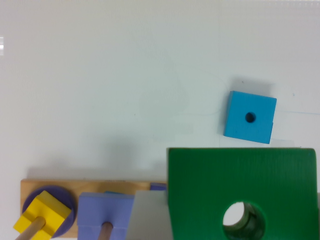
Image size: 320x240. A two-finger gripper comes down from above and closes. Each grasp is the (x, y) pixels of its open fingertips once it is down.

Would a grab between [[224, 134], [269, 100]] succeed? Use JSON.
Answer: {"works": false, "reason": "too_narrow"}

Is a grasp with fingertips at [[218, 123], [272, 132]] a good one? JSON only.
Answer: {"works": true}

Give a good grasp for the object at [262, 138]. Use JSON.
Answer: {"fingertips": [[219, 112], [275, 122]]}

